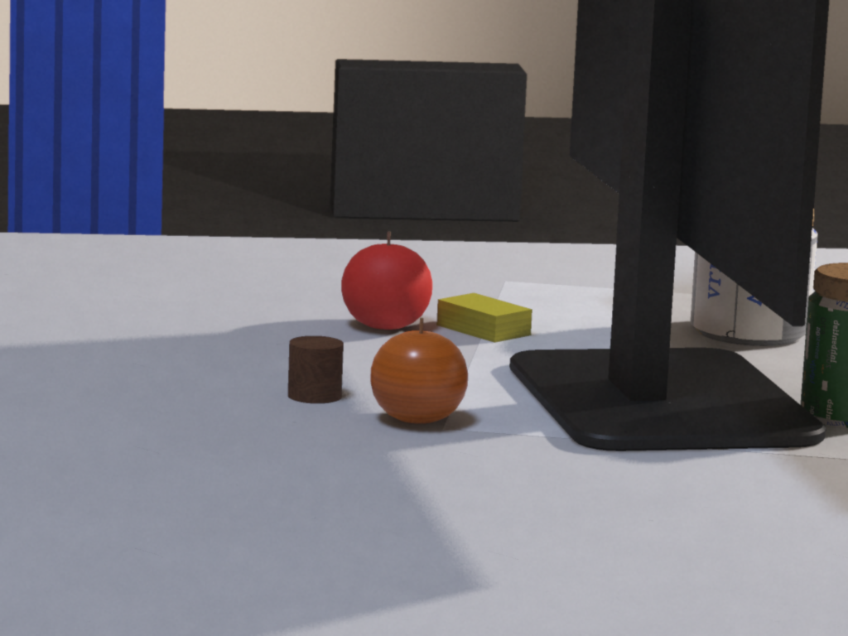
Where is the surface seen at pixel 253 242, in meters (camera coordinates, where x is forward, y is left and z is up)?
(2.425, 0.140, 0.062)

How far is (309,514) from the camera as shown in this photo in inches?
67.99

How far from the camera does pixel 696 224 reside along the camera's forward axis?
1.902 metres

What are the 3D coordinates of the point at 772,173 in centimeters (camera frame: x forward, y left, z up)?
(175.4, -20.7, 8.6)

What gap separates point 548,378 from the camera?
6.583 feet

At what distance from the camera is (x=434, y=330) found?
2.166 m

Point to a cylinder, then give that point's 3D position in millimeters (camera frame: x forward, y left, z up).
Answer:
(315, 369), at (1954, 71, -34)

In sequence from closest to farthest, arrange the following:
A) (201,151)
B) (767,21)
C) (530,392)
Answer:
(767,21) < (530,392) < (201,151)

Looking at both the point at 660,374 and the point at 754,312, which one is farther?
the point at 754,312

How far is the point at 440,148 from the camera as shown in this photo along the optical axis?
5429 millimetres

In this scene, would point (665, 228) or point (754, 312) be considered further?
point (754, 312)

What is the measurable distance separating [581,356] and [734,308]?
14.5 cm

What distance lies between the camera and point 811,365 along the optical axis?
1.957 m

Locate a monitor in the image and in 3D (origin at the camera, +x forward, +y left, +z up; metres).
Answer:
(704, 190), at (1.884, -0.179, 0.082)

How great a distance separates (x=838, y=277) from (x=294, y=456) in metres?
0.382

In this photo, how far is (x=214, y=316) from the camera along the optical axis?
2177mm

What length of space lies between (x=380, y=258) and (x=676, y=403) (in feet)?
0.929

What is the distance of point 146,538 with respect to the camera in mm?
1672

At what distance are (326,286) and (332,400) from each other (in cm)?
33.2
